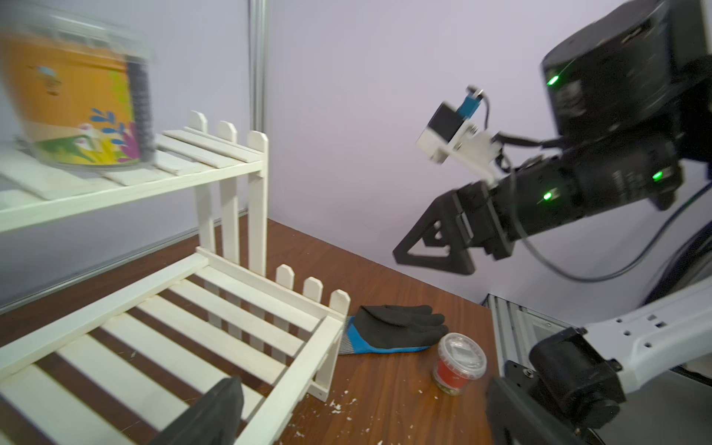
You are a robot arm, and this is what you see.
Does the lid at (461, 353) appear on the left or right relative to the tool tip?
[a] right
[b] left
a
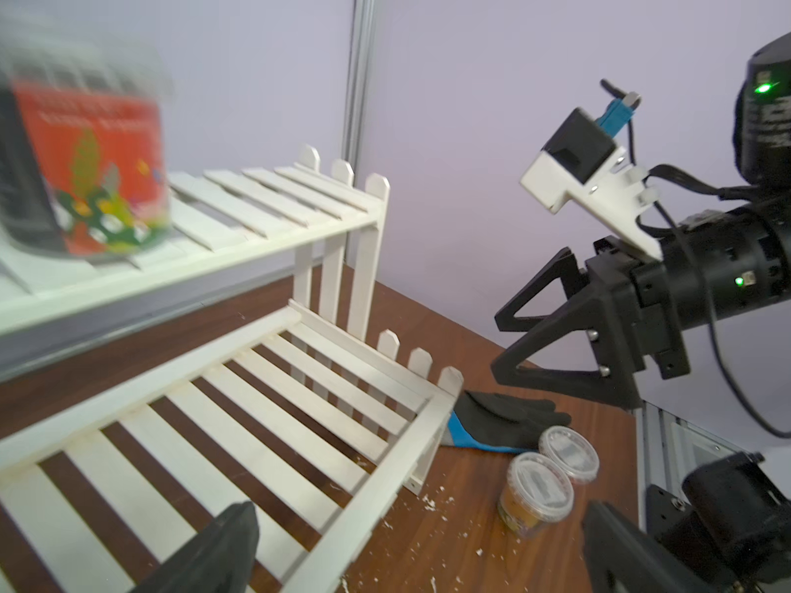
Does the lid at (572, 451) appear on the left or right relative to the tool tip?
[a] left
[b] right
b
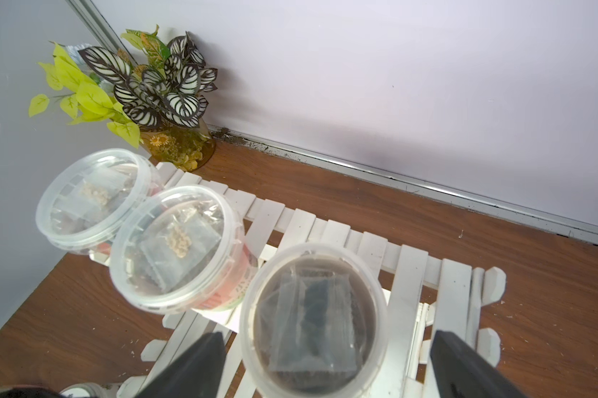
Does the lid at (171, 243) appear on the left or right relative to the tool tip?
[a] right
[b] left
b
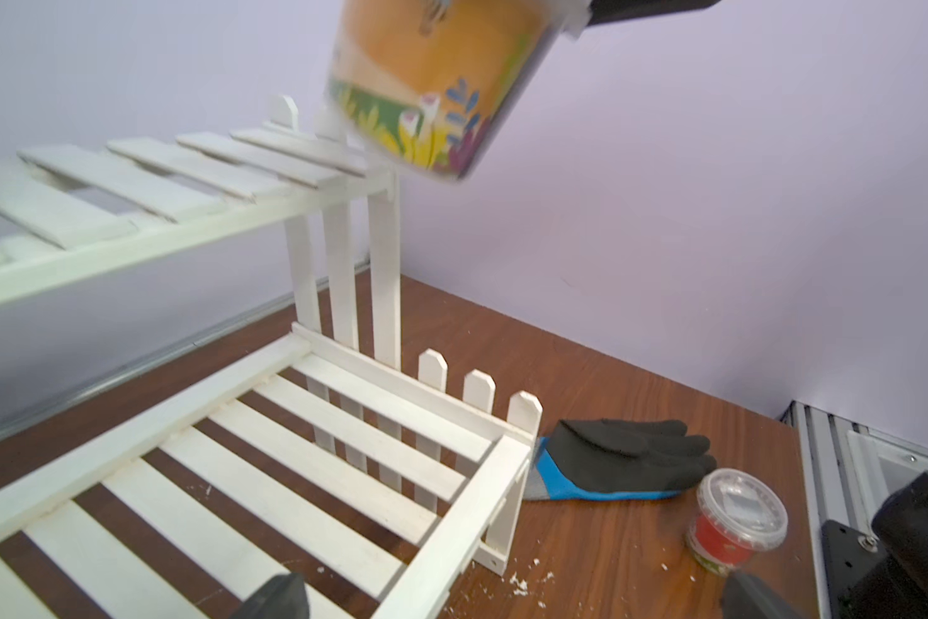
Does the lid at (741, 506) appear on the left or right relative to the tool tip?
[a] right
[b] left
a
